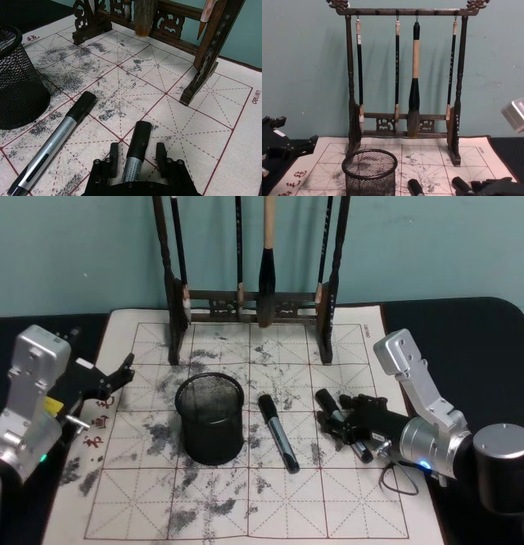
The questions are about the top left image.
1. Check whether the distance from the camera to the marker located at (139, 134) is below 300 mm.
yes
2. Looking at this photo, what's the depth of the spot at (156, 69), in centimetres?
Roughly 28.1 cm from the viewpoint.
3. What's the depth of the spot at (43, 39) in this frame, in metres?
0.349 m or so.
